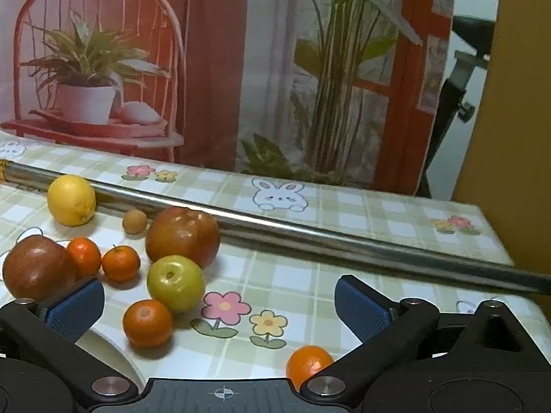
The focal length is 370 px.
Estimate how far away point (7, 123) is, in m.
0.785
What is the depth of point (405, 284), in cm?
32.7
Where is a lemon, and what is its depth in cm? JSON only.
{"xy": [71, 196], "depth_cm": 36.6}
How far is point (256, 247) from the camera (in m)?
0.378
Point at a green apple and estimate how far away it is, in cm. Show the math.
Location: (175, 280)
Edges: (152, 265), (201, 300)
Apparent size = sqrt((201 - 152)**2 + (300 - 265)**2) = 60 px
Actual size ~ 4.8 cm
Distance from the camera = focal length * actual size / apparent size = 370 * 4.8 / 60 = 29.6 cm
